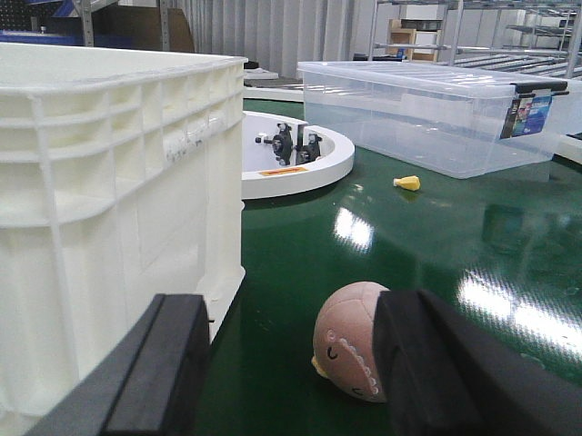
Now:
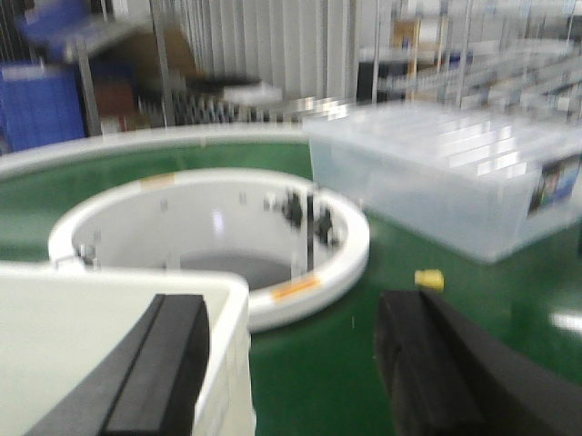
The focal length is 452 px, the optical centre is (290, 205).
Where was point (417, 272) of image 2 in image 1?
[396, 179]
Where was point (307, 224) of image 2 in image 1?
[296, 152]
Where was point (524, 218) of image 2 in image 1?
[497, 137]
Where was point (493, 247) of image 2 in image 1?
[467, 165]
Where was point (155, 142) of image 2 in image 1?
hidden
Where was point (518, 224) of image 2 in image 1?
[492, 144]
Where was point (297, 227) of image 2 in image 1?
[286, 160]
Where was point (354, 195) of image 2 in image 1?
[342, 131]
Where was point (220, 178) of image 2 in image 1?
hidden
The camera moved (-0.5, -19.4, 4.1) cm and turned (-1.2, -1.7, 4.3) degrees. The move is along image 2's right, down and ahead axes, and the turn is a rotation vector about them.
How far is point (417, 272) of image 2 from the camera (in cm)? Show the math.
Same point in image 1: (396, 179)
Lens distortion: small
Corrected for the turn = (396, 179) rotated by (1.2, 1.7, -4.3) degrees = (408, 161)
Disparity in y = 161 − 272 = -111 px
Pixels from centre = 161 − 205 = -44 px
Depth = (focal length × move down − pixels from centre × move ahead) / disparity = (452 × (-19.4) − (-44) × 4.1) / (-111) = (-8768.8 − (-180.4)) / (-111) = -8588.4 / (-111) = 77.4 cm
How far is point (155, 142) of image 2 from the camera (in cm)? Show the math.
Same point in image 1: hidden, so can't triangulate
Depth by eye ≈ 165.2 cm
